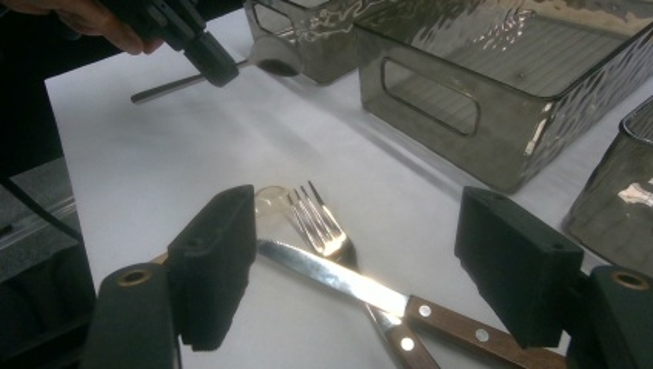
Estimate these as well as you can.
**Between the knife at [361, 288] and pixel [251, 114], what's closest to the camera? Tell me briefly.**
The knife at [361, 288] is in front.

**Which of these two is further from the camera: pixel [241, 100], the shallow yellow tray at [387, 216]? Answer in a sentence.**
I don't see the shallow yellow tray anywhere in the frame.

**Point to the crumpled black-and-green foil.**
I don't see any crumpled black-and-green foil in this image.

